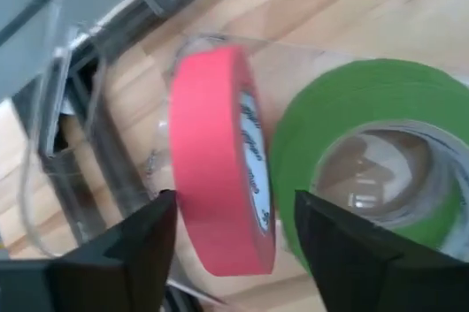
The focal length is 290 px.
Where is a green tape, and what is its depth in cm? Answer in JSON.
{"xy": [369, 91], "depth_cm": 15.2}
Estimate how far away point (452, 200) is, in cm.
15.3
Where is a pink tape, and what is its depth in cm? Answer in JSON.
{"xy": [214, 153], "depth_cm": 10.0}
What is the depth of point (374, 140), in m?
0.190
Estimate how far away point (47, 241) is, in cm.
27.8
